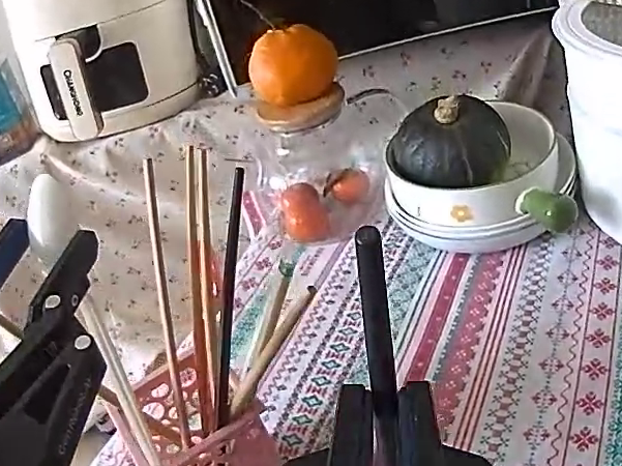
Is the green squash at pixel <455, 140> narrow enough to go between the gripper's fingers at their full opening of 200 mm? Reply YES or NO. YES
With the gripper camera fixed, should the green squash at pixel <455, 140> be shifted right or left to centre it horizontally? left
